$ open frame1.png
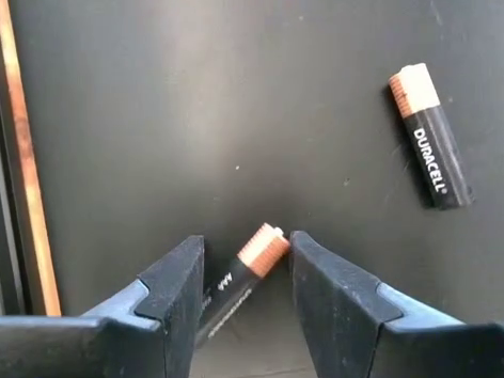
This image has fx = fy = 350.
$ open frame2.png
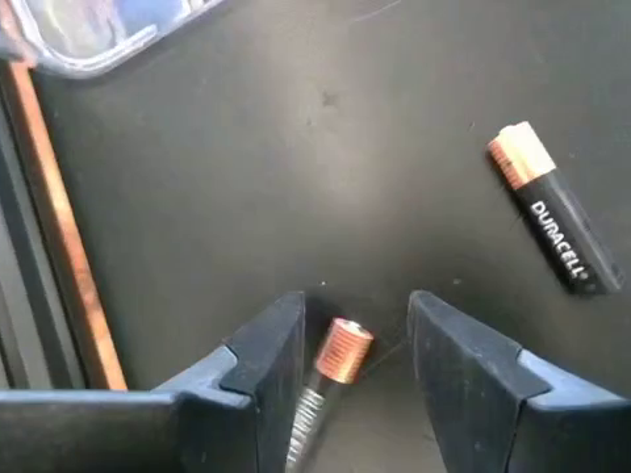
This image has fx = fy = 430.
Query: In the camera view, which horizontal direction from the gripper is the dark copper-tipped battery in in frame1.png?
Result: Right.
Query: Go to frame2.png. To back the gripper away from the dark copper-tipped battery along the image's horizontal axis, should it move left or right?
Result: Left.
